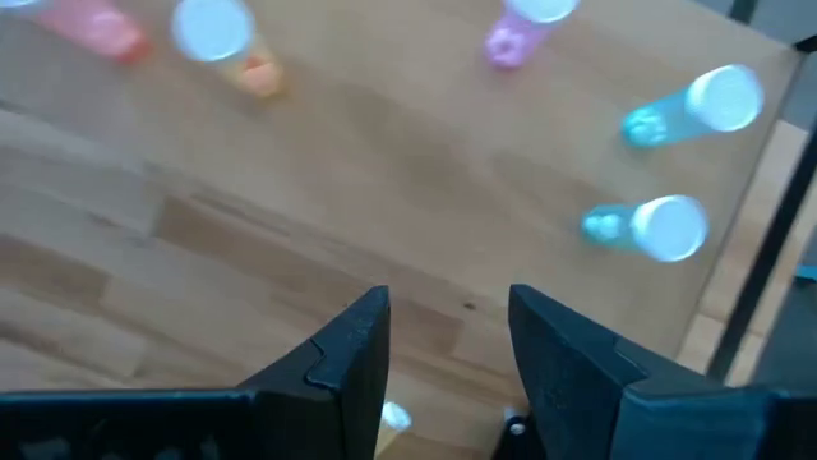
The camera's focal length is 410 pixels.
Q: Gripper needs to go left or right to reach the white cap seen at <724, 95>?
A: Hmm, right.
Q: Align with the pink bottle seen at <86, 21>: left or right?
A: It's left for the pink bottle seen at <86, 21>.
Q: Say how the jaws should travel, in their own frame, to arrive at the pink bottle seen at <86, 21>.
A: Move the gripper 16.3 cm left, 8.0 cm up and 11.3 cm forward.
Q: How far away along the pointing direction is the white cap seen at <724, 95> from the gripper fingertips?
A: 8.0 cm forward.
